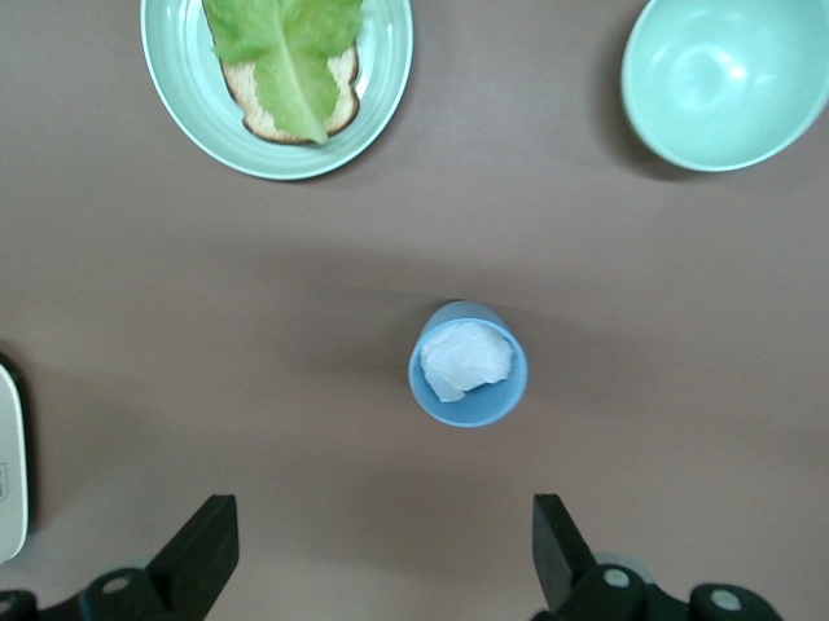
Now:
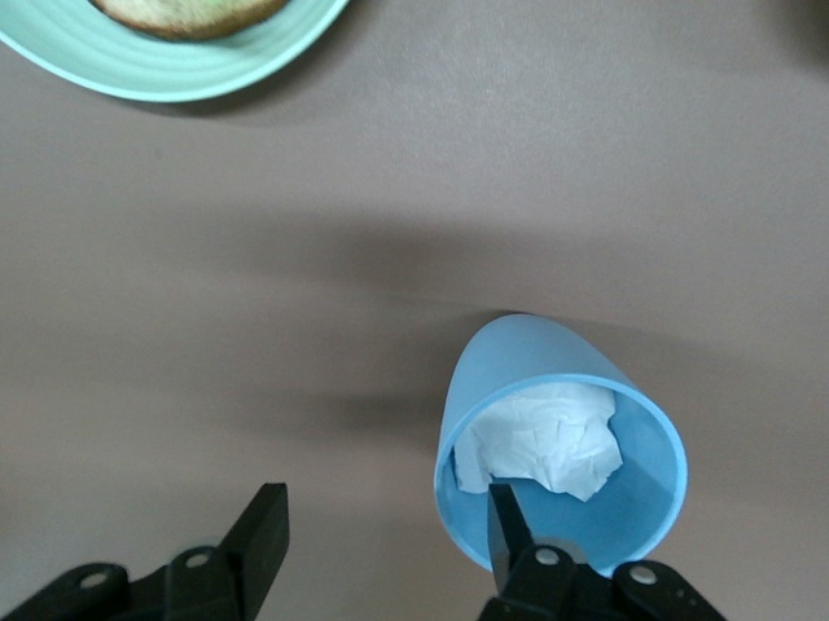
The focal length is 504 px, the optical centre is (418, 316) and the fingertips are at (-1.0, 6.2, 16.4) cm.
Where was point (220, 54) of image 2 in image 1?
[309, 152]
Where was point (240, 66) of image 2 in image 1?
[320, 158]
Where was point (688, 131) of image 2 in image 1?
[563, 197]
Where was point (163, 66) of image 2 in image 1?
[278, 158]
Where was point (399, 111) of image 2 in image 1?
[405, 183]
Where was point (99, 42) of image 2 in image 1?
[244, 145]
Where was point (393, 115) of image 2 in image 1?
[401, 185]
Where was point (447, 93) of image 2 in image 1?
[431, 174]
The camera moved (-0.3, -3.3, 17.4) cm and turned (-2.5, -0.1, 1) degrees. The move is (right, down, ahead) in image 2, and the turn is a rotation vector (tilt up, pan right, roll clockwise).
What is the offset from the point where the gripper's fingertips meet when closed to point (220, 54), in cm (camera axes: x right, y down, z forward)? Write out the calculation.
In image 1: (309, 152)
Lens distortion: small
Without the rotation = (309, 152) rotated by (2.5, 0.1, -1) degrees = (305, 129)
Shift in x = 305 - 220 = 85 px
Pixels from centre = 305 - 418 = -113 px
Depth = (focal length · move right - pixels from centre · move ahead) / shift = (504 · (-0.3) - (-113) · 17.4) / 85 = (-151.2 - (-1966.2)) / 85 = 1815 / 85 = 21.4 cm
Right of the camera = (x - centre x) · depth / focal length = (220 - 418) · 21.4 / 504 = -8.4 cm
Down from the camera = (y - centre y) · depth / focal length = (54 - 316) · 21.4 / 504 = -11.1 cm
From the fingertips = (right, down, depth) - fingertips = (-8.4, -11.1, 21.4) - (-1.0, 6.2, 16.4) = (-7.4, -17.3, 5.0) cm
Between the fingers? no
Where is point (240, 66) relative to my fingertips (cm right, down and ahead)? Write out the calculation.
In image 1: (320, 158)
Lens distortion: small
Without the rotation = (320, 158) rotated by (2.5, 0.1, -1) degrees = (316, 135)
Shift in x = 316 - 240 = 76 px
Pixels from centre = 316 - 418 = -102 px
Depth = (focal length · move right - pixels from centre · move ahead) / shift = (504 · (-0.3) - (-102) · 17.4) / 76 = (-151.2 - (-1774.8)) / 76 = 1623.6 / 76 = 21.4 cm
Right of the camera ≈ -7.6 cm
Down from the camera ≈ -10.8 cm
From the fingertips = (right, down, depth) - fingertips = (-7.6, -10.8, 21.4) - (-1.0, 6.2, 16.4) = (-6.6, -17.0, 5.0) cm
Between the fingers? no
